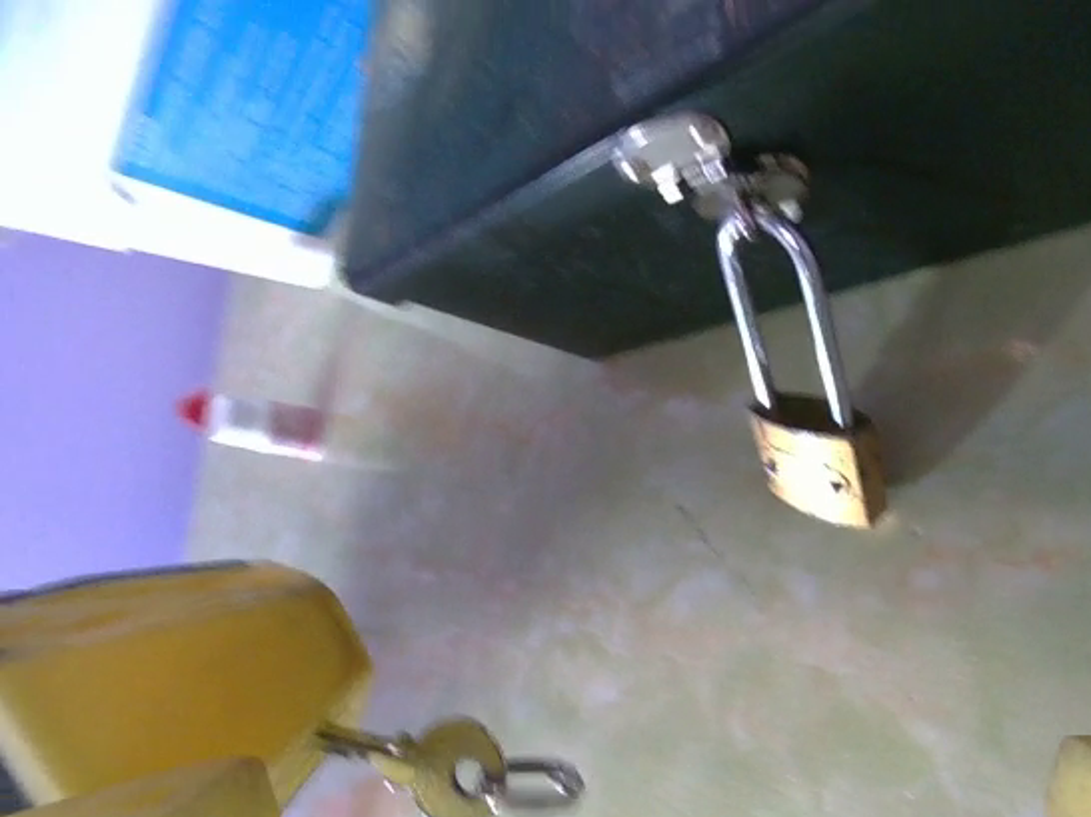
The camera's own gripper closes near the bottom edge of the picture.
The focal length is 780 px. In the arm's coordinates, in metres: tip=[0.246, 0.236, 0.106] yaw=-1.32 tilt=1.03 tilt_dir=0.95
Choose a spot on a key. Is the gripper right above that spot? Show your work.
Key: at (444, 768)
Where the gripper would land: (1001, 745)
Gap right in the image ≈ -0.032 m
Gap up in the image ≈ 0.001 m
Image right, in the arm's axes = (cos(yaw), sin(yaw)) = (cos(-1.32), sin(-1.32)) = (0.248, -0.969)
Image up, in the arm's axes = (-sin(yaw), cos(yaw)) = (0.969, 0.248)
Move = gap right × image right + gap up × image up = -0.032 × (0.248, -0.969) + 0.001 × (0.969, 0.248) = (-0.007, 0.031) m
Goal = tip + move = (0.246, 0.236) + (-0.007, 0.031) = (0.239, 0.267) m
Length of the move = √((-0.007)² + 0.031²) = 0.032 m
Lined up (within 0.02 m)? 0.032 ≥ 0.02, so no
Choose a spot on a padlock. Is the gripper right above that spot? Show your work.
Padlock: at (820, 462)
Where the gripper would land: (1001, 745)
Gap right in the image ≈ -0.021 m
Gap up in the image ≈ 0.059 m
Image right, in the arm's axes = (cos(yaw), sin(yaw)) = (cos(-1.32), sin(-1.32)) = (0.248, -0.969)
Image up, in the arm's axes = (-sin(yaw), cos(yaw)) = (0.969, 0.248)
Move = gap right × image right + gap up × image up = -0.021 × (0.248, -0.969) + 0.059 × (0.969, 0.248) = (0.052, 0.035) m
Goal = tip + move = (0.246, 0.236) + (0.052, 0.035) = (0.298, 0.271) m
Length of the move = √(0.052² + 0.035²) = 0.063 m
Lined up (within 0.02 m)? 0.063 ≥ 0.02, so no
